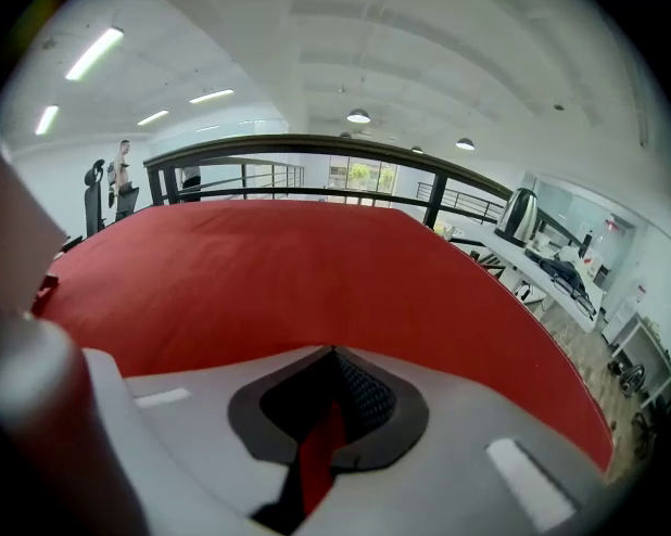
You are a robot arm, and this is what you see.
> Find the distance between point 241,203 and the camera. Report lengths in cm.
Roughly 53.5 centimeters.
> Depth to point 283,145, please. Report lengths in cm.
Roughly 57.2 centimeters.
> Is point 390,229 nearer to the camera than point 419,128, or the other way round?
Point 390,229.
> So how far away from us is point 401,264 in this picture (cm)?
Roughly 25.5 centimeters.
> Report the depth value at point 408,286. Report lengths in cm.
Roughly 20.4 centimeters.
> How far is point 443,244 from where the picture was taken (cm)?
Roughly 35.3 centimeters.
